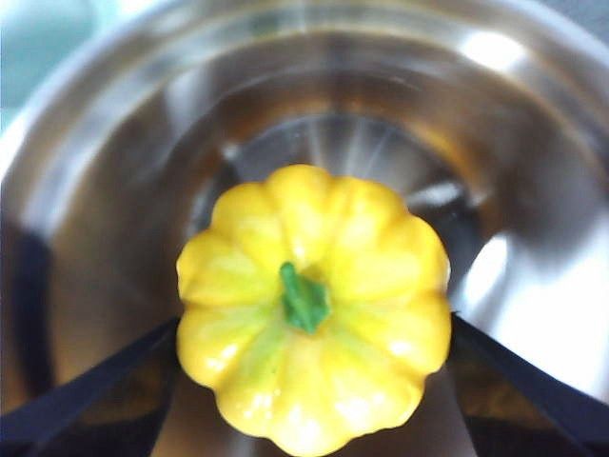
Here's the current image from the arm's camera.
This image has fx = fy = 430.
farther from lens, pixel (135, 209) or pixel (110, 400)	pixel (135, 209)
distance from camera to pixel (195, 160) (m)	0.15
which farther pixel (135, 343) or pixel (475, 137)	pixel (475, 137)
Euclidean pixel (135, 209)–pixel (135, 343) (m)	0.05
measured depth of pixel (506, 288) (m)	0.18
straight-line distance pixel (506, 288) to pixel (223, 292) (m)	0.13
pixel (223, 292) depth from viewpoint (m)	0.10
